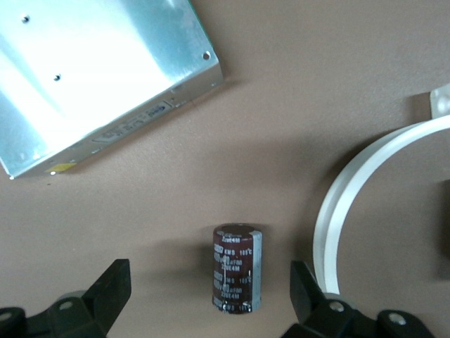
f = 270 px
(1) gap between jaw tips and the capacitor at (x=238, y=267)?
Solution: 0.021 m.
